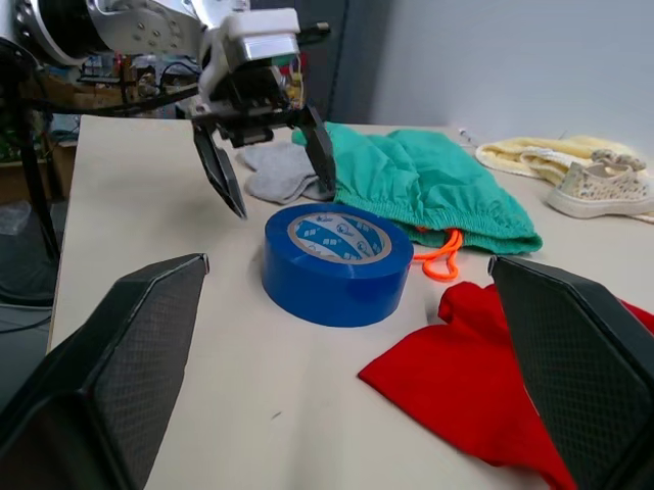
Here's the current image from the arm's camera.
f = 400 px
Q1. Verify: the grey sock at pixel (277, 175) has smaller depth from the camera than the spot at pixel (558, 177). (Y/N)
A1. Y

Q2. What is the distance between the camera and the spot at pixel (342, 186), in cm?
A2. 44.6 cm

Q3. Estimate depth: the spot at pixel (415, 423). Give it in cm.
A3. 21.5 cm

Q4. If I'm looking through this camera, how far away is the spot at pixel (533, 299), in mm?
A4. 82 mm

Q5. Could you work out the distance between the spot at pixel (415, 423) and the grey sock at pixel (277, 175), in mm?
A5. 349 mm

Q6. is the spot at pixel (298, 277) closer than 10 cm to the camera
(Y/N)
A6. N

